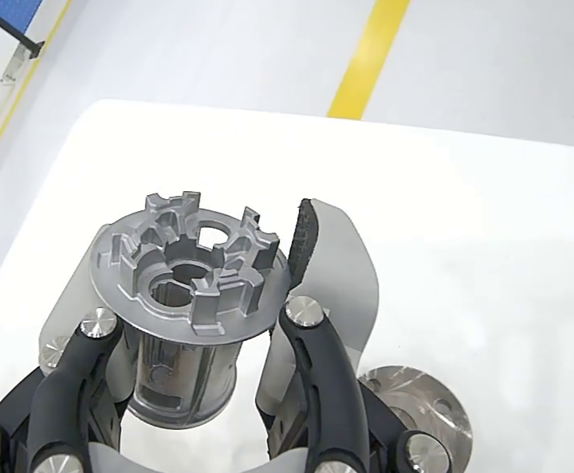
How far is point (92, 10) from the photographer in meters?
2.04

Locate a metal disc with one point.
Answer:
(429, 407)

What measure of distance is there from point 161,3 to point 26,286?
5.782 feet

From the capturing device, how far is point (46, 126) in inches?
73.22

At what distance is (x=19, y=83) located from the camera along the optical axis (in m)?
2.25

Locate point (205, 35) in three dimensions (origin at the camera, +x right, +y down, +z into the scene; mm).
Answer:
(-327, -794, 1438)

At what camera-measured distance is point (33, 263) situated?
1.301 feet

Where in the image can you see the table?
(561,262)

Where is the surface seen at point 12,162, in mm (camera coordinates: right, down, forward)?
(-1582, -420, 1933)

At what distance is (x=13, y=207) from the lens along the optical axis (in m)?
1.76

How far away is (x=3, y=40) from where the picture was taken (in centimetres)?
208.1

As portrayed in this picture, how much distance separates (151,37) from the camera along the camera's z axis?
162.2 centimetres

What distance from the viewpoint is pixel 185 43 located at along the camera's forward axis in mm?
1482
